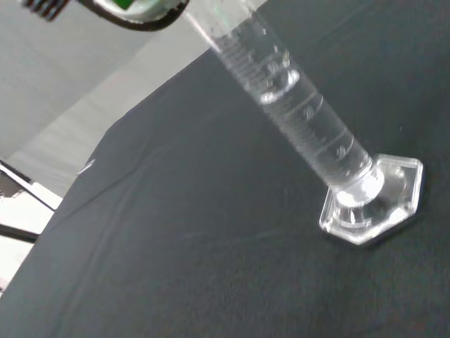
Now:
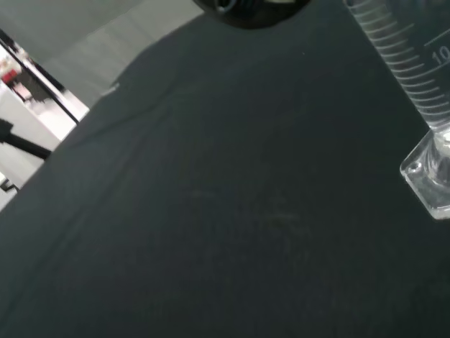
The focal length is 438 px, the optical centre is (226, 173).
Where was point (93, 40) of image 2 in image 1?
[56, 129]
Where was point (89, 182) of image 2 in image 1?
[85, 248]
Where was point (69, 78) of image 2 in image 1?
[36, 169]
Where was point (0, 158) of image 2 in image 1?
out of view
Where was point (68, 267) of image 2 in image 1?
[83, 324]
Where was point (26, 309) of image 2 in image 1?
out of view
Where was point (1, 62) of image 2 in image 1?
out of view
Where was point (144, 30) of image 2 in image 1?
[105, 111]
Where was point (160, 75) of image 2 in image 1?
[133, 143]
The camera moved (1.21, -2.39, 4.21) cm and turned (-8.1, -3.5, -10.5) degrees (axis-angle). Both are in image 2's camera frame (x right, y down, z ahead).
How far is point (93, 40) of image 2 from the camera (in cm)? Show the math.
Match in image 1: (56, 129)
Lens distortion: small
Corrected for the turn = (56, 129) rotated by (8.1, 3.5, 10.5) degrees = (98, 39)
Parallax in x = 98 - 93 = 5 px, too small to triangulate
Depth by eye: about 196.7 cm
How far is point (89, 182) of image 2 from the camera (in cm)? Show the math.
Match in image 1: (85, 248)
Lens distortion: small
Corrected for the turn = (85, 248) rotated by (8.1, 3.5, 10.5) degrees = (110, 161)
Parallax in x = 110 - 89 = 21 px
Pixels from centre = 110 - 226 = -116 px
Depth = (focal length * move right - pixels from centre * move ahead) / parallax = (438 * 1.21 - (-116) * 4.21) / 21 = (529.98 - (-488.36)) / 21 = 1018.34 / 21 = 48.5 cm
